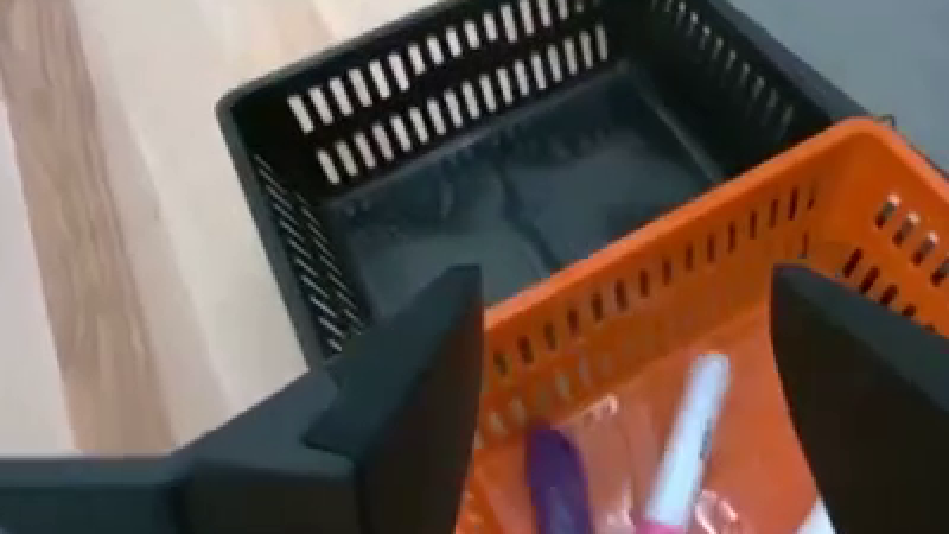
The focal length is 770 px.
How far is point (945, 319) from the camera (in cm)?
20.4
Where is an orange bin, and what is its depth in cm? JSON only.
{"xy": [848, 210], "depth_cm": 22.1}
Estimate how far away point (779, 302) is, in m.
0.101
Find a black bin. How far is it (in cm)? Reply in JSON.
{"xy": [516, 122], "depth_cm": 28.8}
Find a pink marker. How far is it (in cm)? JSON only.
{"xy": [684, 459], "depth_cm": 20.1}
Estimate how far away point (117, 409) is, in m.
0.234
